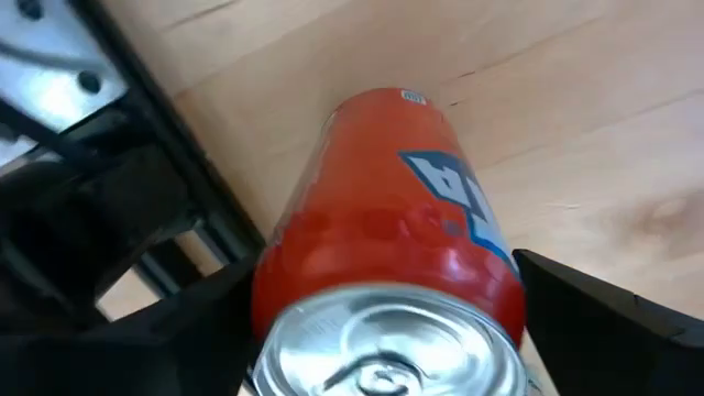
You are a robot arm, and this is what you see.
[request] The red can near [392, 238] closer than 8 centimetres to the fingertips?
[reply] Yes
